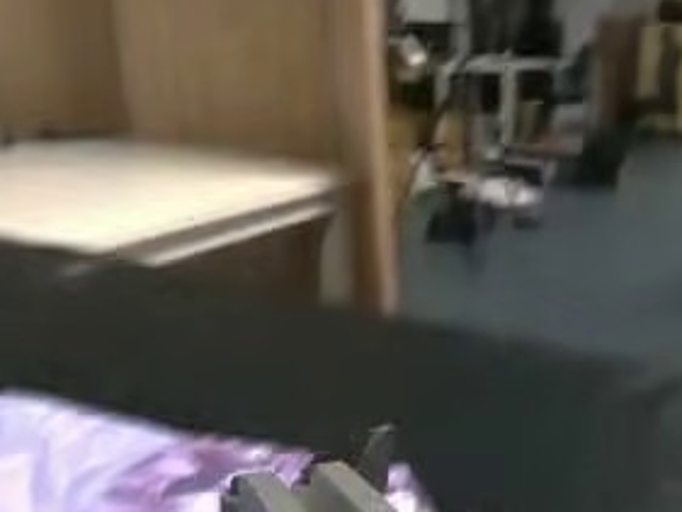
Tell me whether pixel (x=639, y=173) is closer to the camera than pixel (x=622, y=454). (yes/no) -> No.
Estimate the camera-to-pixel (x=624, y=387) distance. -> 15.6 inches.
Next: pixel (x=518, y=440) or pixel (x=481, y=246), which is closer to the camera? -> Pixel (x=518, y=440).
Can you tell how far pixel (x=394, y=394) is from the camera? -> 16.1 inches.
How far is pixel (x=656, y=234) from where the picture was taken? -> 119.7 inches.
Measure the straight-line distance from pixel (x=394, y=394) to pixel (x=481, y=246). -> 105.5 inches.
